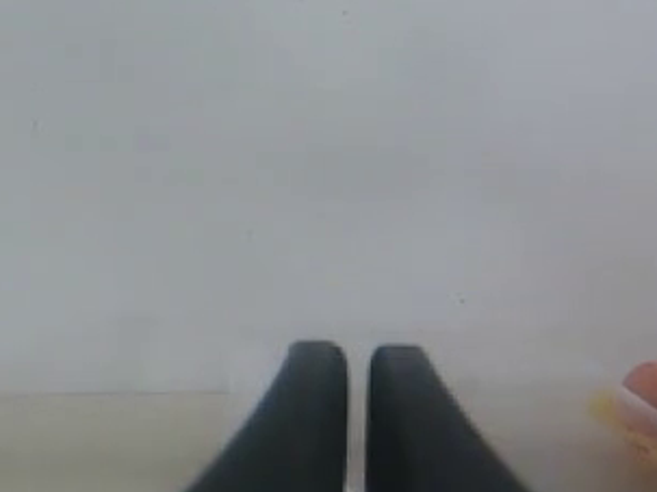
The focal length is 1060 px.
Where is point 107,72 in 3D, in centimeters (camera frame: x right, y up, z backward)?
(-12.5, 9.9, -60.7)

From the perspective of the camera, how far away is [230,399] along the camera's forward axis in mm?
698

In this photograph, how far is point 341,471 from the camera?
9.5 centimetres

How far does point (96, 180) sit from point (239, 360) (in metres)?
0.149

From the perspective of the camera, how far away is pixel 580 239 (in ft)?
2.318

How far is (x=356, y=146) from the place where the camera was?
0.652 meters

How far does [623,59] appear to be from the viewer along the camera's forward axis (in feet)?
2.183

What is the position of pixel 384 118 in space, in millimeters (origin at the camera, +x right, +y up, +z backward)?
(35, 78, -648)

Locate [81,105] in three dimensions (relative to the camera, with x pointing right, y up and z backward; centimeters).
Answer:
(-14.1, 8.1, -61.1)

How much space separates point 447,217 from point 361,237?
0.058 m

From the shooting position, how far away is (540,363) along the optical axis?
2.416 feet

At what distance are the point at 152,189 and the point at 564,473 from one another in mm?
290

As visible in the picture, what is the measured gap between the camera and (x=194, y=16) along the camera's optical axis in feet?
1.985

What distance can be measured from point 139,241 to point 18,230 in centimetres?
6.9

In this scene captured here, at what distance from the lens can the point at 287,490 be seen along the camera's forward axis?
8.3cm

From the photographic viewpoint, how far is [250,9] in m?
0.610

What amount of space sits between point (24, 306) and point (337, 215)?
194 millimetres

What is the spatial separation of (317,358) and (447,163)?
1.863ft
